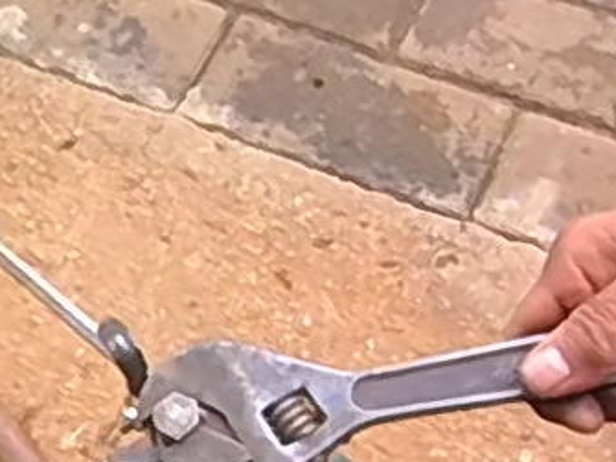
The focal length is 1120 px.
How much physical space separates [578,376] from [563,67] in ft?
2.66

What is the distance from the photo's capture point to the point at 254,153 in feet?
3.52

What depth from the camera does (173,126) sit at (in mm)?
1092

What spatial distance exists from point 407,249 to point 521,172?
5.83 inches

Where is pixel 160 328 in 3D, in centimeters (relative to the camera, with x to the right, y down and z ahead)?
(-12.9, 8.6, 98.0)

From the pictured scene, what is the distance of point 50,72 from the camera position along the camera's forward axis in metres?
1.12

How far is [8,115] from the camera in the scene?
109.3 centimetres

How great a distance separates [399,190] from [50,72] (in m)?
0.37

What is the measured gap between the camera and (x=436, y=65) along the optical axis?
3.756ft

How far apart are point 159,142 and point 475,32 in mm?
349

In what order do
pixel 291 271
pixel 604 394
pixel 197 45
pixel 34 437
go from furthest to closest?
pixel 197 45 > pixel 291 271 > pixel 34 437 > pixel 604 394

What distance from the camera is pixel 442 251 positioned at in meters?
1.02

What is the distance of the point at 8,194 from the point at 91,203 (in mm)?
79

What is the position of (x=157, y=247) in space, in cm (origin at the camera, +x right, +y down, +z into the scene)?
(-13.6, 1.5, 101.8)

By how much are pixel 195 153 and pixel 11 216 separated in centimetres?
18.0

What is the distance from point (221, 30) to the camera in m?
1.16

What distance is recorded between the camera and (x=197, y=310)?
0.99 metres

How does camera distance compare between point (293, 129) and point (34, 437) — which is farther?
point (293, 129)

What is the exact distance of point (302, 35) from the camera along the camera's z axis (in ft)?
3.78

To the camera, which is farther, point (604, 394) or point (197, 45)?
point (197, 45)

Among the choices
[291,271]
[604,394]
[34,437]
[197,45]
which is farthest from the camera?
[197,45]

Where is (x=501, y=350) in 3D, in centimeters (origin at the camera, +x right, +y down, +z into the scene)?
(7.0, 4.3, 40.3)
